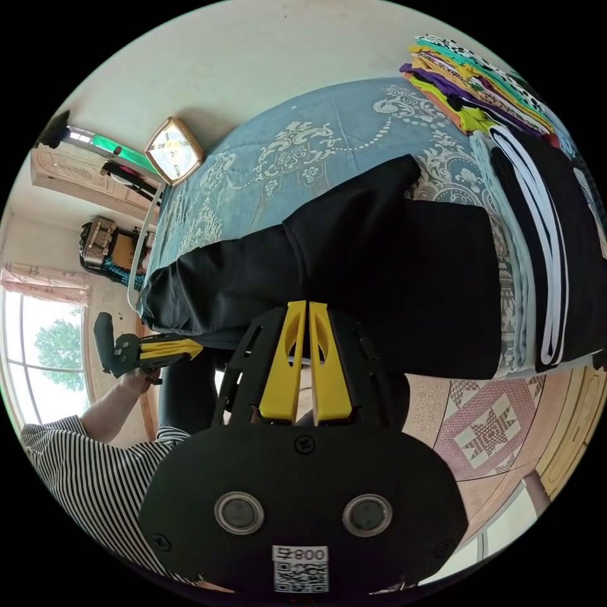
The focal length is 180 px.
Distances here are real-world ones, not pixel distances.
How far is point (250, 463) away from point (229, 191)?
769 millimetres

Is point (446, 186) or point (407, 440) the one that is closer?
point (407, 440)

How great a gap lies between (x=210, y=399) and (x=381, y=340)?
0.585 meters

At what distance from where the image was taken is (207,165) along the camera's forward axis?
2.376ft

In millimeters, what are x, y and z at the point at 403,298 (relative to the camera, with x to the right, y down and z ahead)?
(166, -18, 275)

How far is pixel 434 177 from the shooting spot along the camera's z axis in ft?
0.859

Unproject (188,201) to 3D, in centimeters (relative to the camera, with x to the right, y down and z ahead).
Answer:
(-64.0, -58.4, 73.7)

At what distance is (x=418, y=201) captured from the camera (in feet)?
0.866

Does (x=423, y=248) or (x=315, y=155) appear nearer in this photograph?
(x=423, y=248)

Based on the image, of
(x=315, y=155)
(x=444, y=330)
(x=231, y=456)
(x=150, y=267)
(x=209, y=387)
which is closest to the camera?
(x=231, y=456)

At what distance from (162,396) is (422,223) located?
851 millimetres

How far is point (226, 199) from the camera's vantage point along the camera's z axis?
558mm

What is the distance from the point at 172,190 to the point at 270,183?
3.676 ft

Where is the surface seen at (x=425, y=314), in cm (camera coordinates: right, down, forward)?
(19.9, 1.0, 25.7)

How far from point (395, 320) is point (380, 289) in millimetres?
58

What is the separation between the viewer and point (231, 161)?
0.601 m

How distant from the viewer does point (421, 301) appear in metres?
0.262

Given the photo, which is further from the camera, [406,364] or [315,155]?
[315,155]

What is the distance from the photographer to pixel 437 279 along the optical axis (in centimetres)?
25.0

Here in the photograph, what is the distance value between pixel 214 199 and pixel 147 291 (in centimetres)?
53.1

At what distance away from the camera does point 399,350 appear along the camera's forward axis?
27.2cm

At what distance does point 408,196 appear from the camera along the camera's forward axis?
0.284m

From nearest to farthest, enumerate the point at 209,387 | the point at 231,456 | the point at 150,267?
the point at 231,456
the point at 209,387
the point at 150,267
